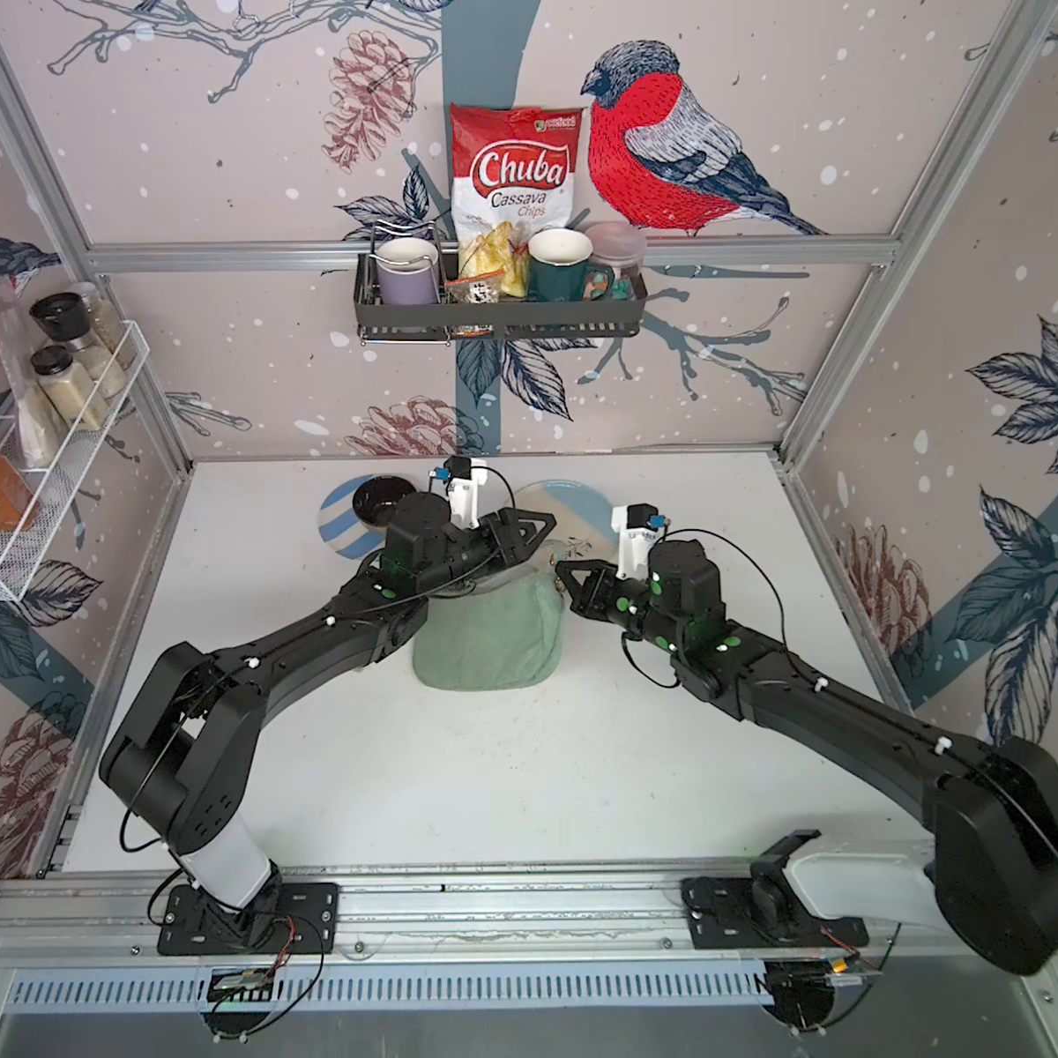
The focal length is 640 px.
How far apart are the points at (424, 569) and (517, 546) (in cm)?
12.2
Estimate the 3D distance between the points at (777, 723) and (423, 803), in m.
0.464
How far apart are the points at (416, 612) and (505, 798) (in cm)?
34.4
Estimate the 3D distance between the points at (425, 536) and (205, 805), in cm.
30.5
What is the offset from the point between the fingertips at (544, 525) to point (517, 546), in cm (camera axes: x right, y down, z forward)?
-4.2, 2.2, -7.3
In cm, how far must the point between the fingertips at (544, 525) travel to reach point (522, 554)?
8.8
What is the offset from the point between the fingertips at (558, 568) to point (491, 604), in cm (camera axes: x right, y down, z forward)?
-8.5, 5.3, 4.0
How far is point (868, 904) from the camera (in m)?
0.554
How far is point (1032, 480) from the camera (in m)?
0.757
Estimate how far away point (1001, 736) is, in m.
0.811
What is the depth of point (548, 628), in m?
0.794
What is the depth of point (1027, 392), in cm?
76.1
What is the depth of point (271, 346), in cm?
110.3
